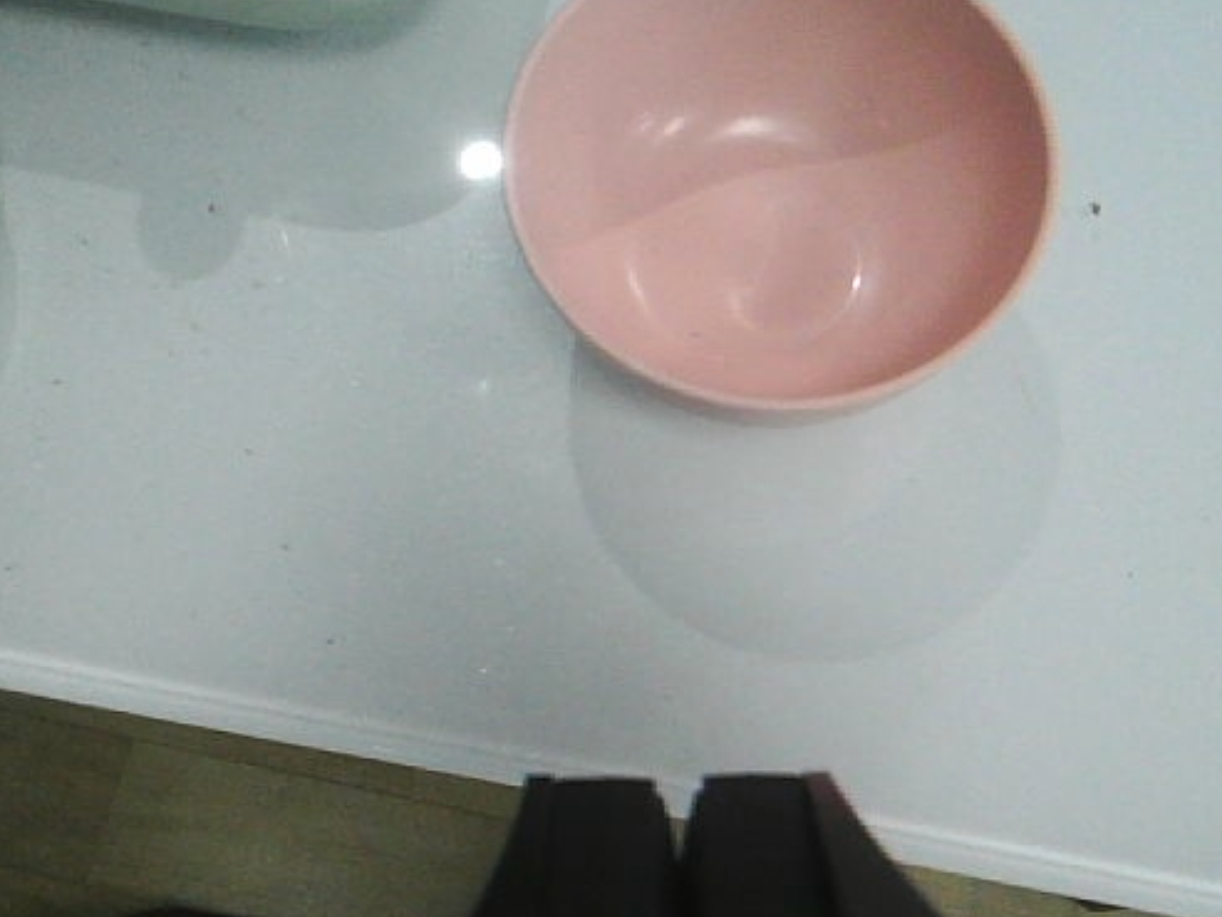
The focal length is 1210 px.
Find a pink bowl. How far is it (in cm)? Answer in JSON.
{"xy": [777, 177], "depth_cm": 34.2}
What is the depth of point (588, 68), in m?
0.309
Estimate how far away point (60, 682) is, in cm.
31.3
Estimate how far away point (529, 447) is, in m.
0.331
